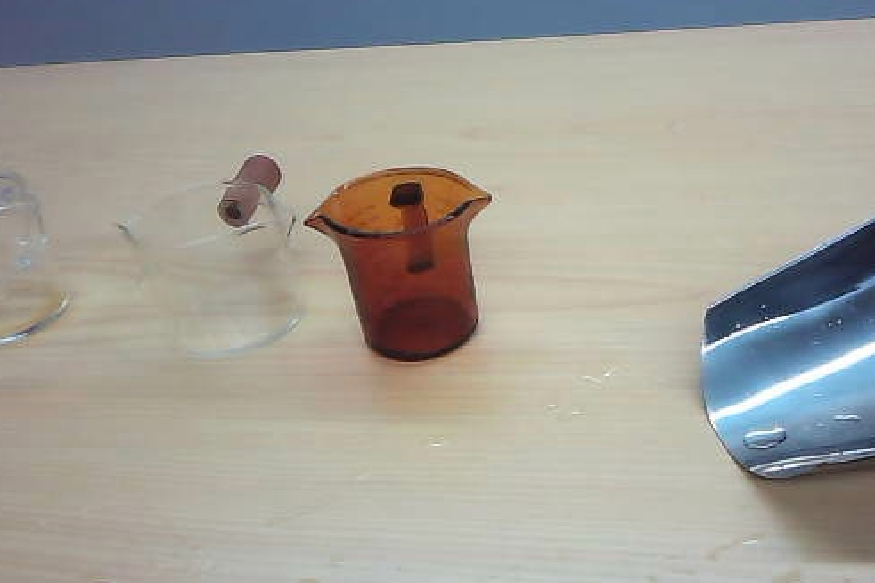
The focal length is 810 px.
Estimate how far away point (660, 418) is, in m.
0.294
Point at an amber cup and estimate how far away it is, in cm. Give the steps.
Position in the image: (421, 259)
Edges: (379, 174), (464, 339)
Size in pixels = √((464 − 379)² + (339 − 174)²) = 186 px
True size ≈ 7.6 cm
Distance = focal length × true size ÷ size in pixels = 810 × 7.6 ÷ 186 = 33.1 cm
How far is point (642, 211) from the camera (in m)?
0.418
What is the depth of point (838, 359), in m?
0.290
